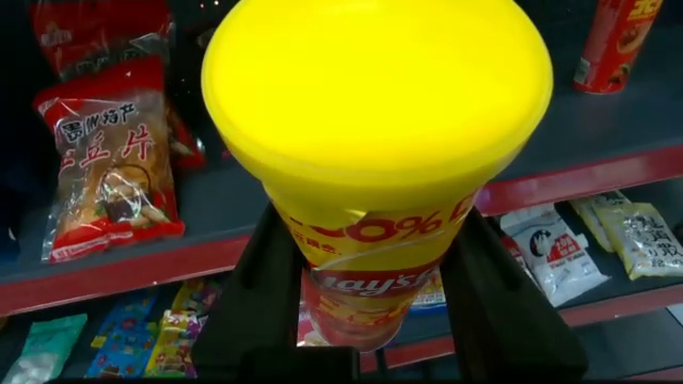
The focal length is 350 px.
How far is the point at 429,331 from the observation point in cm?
69.5

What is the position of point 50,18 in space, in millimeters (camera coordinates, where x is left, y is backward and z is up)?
(417, -495, 258)

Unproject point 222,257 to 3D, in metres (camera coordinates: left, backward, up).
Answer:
(0.136, -0.398, -0.069)

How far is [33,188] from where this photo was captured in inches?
21.90

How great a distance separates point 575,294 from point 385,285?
2.619 feet

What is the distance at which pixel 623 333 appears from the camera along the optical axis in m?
0.961

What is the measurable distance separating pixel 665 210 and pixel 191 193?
3.351ft

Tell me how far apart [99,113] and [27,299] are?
24.8 cm

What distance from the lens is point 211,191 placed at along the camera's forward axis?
18.67 inches

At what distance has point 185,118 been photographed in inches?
22.33

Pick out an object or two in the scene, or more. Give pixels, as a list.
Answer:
- held can (376, 107)

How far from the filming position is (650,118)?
43.4 centimetres

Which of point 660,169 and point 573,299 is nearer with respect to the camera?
point 660,169

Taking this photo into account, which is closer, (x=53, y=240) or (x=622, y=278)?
(x=53, y=240)

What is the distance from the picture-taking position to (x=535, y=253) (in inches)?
29.13

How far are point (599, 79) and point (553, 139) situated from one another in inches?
6.29

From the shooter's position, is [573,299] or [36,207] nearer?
[36,207]

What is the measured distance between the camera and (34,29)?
1.648 feet
